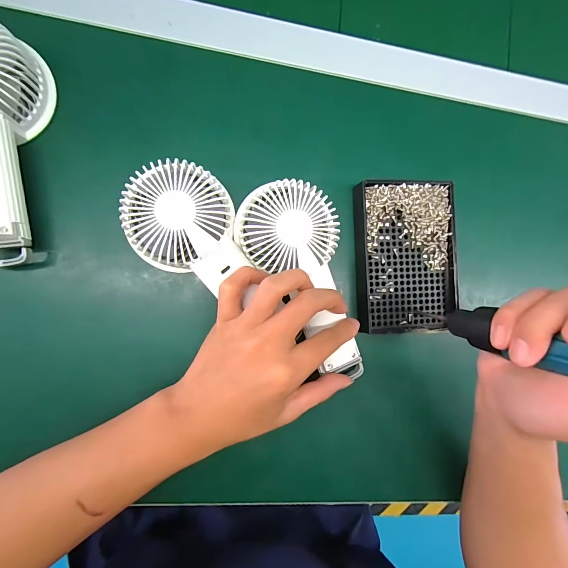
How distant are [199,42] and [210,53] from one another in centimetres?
1.3

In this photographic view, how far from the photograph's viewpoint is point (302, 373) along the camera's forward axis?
0.705 ft

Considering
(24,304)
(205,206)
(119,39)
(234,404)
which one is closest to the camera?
(234,404)

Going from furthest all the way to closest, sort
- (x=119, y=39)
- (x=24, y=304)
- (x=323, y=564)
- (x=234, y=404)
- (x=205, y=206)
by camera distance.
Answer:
(x=24, y=304) > (x=323, y=564) > (x=119, y=39) > (x=205, y=206) > (x=234, y=404)

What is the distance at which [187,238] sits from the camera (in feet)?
0.774

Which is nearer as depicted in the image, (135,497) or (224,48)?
(135,497)

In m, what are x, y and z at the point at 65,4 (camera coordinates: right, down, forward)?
(-0.181, -0.232, 0.259)

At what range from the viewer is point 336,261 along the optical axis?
0.300 m

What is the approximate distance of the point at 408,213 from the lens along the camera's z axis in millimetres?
288

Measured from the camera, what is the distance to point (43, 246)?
0.257m

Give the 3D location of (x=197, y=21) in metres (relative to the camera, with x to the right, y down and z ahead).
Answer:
(-0.076, -0.230, 0.274)

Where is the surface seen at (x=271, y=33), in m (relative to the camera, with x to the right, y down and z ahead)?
(-0.011, -0.223, 0.278)

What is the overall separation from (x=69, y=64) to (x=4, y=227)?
15.2 centimetres

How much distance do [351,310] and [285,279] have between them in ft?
0.327

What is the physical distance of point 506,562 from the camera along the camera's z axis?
25.2 centimetres

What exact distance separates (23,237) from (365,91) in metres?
0.320

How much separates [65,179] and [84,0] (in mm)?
151

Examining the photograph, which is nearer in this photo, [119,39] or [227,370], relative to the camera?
[227,370]

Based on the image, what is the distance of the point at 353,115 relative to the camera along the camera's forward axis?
306 mm

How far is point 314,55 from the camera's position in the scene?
0.936 ft

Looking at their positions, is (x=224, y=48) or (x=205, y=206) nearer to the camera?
(x=205, y=206)

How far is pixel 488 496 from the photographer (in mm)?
245

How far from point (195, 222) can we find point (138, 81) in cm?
14.8
